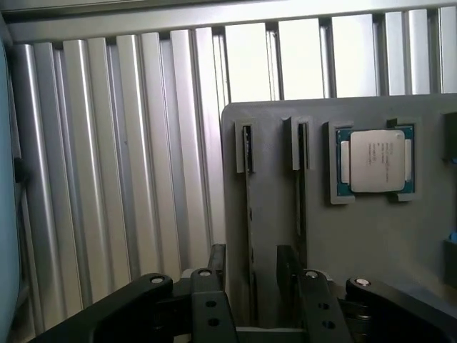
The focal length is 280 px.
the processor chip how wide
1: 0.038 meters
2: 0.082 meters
1

